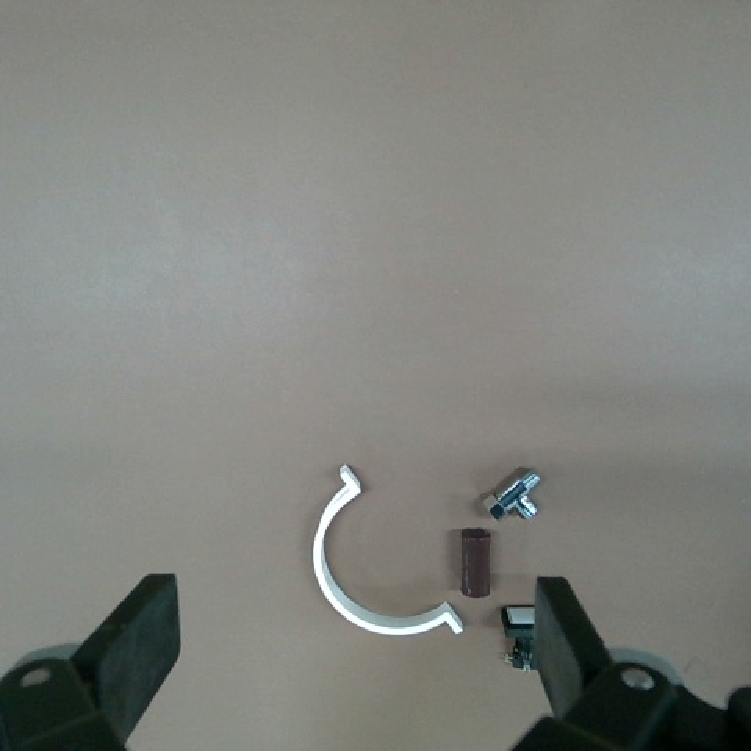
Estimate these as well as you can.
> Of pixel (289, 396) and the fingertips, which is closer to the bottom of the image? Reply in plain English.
The fingertips are closer to the bottom edge than pixel (289, 396).
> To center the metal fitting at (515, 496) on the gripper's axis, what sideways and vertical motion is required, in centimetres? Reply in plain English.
The sideways and vertical offset from the gripper's axis to the metal fitting at (515, 496) is 12.7 cm right and 8.6 cm down.
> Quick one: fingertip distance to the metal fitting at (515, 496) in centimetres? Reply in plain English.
The gap between the jaw tips and the metal fitting at (515, 496) is about 44.8 cm.
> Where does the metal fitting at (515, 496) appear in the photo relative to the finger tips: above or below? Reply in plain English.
In the photo, the metal fitting at (515, 496) is above the finger tips.
